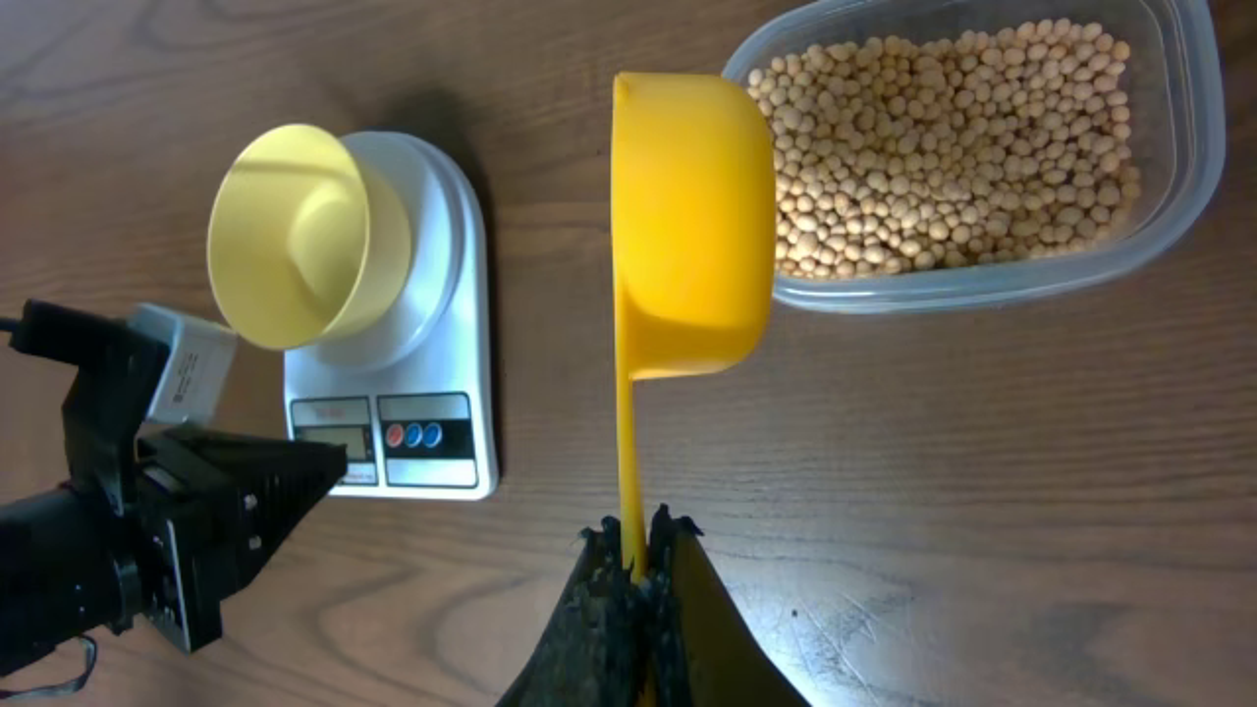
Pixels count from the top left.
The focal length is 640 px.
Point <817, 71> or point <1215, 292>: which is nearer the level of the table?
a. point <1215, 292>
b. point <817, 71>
a
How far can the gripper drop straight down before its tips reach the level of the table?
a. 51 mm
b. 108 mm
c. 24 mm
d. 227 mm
d
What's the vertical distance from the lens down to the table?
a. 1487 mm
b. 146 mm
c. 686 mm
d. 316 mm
d
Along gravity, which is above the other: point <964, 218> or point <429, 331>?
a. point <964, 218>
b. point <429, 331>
a
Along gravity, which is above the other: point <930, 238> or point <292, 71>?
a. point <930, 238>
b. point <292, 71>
a
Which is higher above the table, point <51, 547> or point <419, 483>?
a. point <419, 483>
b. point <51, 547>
b
